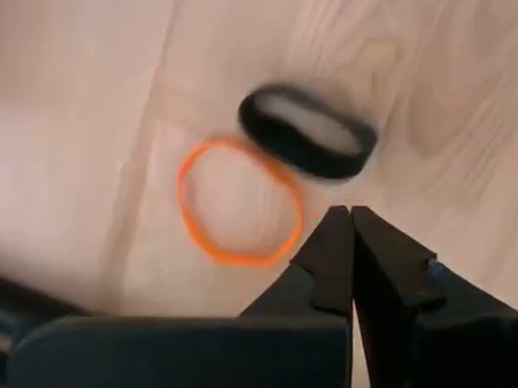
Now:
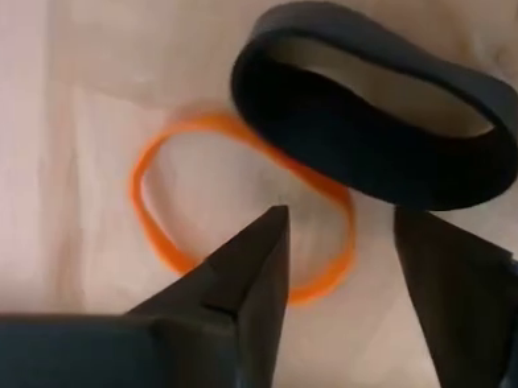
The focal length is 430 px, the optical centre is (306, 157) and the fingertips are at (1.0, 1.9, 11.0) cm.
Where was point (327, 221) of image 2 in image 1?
[286, 205]
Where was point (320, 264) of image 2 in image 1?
[283, 235]
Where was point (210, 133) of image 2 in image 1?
[224, 148]
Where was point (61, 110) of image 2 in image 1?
[147, 134]
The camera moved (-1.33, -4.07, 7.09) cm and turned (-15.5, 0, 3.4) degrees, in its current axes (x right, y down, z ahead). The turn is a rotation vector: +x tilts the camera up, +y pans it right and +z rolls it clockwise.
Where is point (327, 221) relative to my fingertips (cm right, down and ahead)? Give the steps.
Match in image 1: (286, 205)
Lens distortion: small
Without the rotation = (286, 205) rotated by (15.5, 0, -3.4) degrees = (285, 89)
Shift in y = 89 - 221 = -132 px
Pixels from centre = 89 - 157 = -68 px
Depth = (focal length · move down - pixels from centre · move ahead) / shift = (430 · (-4.07) - (-68) · 7.09) / (-132) = (-1750.1 - (-482.12)) / (-132) = -1267.98 / (-132) = 9.6 cm
Right of the camera = (x - centre x) · depth / focal length = (327 - 306) · 9.6 / 430 = 0.5 cm
Down from the camera = (y - centre y) · depth / focal length = (221 - 157) · 9.6 / 430 = 1.4 cm
From the fingertips = (right, down, depth) - fingertips = (0.5, 1.4, 9.6) - (1.0, 1.9, 11.0) = (-0.5, -0.5, -1.4) cm
Between the fingers? yes
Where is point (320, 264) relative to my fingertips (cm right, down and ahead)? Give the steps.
Match in image 1: (283, 235)
Lens distortion: small
Without the rotation = (283, 235) rotated by (15.5, 0, -3.4) degrees = (284, 119)
Shift in y = 119 - 264 = -145 px
Pixels from centre = 119 - 157 = -38 px
Depth = (focal length · move down - pixels from centre · move ahead) / shift = (430 · (-4.07) - (-38) · 7.09) / (-145) = (-1750.1 - (-269.42)) / (-145) = -1480.68 / (-145) = 10.2 cm
Right of the camera = (x - centre x) · depth / focal length = (320 - 306) · 10.2 / 430 = 0.3 cm
Down from the camera = (y - centre y) · depth / focal length = (264 - 157) · 10.2 / 430 = 2.5 cm
From the fingertips = (right, down, depth) - fingertips = (0.3, 2.5, 10.2) - (1.0, 1.9, 11.0) = (-0.7, 0.6, -0.8) cm
Between the fingers? yes
